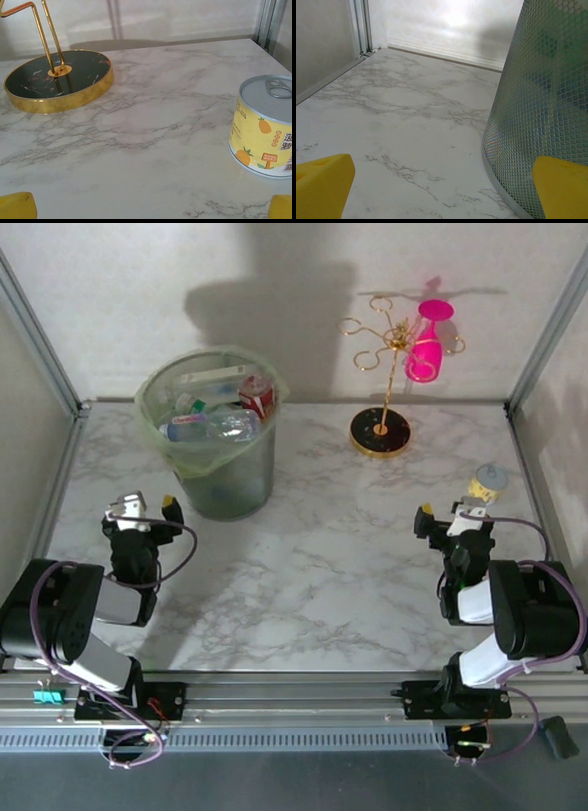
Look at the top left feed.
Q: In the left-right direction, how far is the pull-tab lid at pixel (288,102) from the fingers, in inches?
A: right 4.4 inches
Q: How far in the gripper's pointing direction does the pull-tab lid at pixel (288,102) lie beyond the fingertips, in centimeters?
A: 11.2 centimeters
